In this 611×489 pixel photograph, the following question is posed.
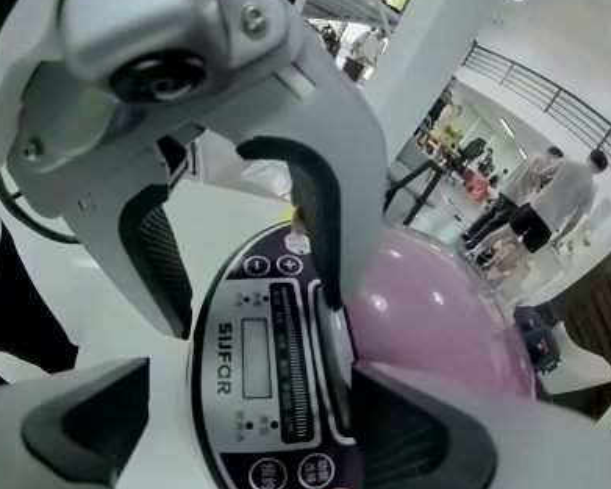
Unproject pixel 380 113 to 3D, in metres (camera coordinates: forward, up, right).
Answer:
(0.984, 0.574, 0.351)

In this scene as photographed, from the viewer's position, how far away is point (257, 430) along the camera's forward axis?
8.5 centimetres

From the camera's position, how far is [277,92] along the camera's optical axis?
0.07 meters

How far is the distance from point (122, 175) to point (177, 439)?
0.29m

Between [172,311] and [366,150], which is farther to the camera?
[172,311]

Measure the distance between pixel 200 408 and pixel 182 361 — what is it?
211mm

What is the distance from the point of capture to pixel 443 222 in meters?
2.88

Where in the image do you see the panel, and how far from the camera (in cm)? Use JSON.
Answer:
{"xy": [264, 369], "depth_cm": 10.3}

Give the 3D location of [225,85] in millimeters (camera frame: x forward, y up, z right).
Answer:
(59, 47, -21)

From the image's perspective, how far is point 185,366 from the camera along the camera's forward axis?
24.9 cm

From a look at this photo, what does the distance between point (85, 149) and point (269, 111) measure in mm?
65

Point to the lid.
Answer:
(435,316)

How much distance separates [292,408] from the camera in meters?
0.09

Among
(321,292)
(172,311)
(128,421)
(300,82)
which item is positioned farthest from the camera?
(321,292)

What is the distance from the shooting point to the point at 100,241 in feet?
0.27

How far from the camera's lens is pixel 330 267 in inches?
4.64

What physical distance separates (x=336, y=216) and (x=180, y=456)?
0.30 meters

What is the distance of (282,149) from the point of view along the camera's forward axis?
82 millimetres

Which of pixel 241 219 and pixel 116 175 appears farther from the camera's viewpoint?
pixel 241 219
